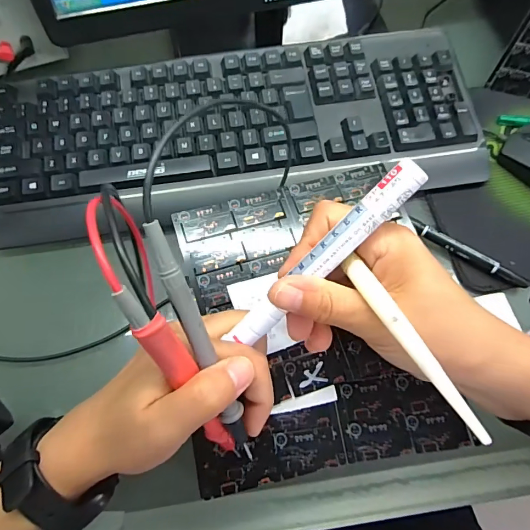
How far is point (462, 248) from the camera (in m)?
0.331
